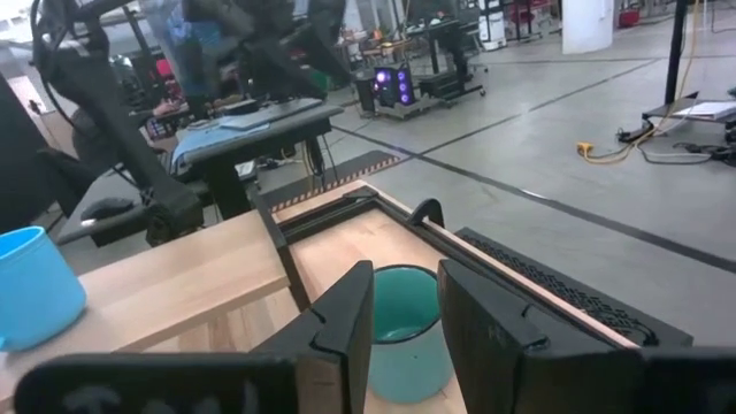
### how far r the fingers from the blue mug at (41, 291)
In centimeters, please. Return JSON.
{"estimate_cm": 37.7}

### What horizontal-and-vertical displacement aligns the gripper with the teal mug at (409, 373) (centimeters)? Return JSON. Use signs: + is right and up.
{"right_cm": 2.6, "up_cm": -20.6}

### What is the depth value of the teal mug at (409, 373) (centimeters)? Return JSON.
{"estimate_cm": 34.1}

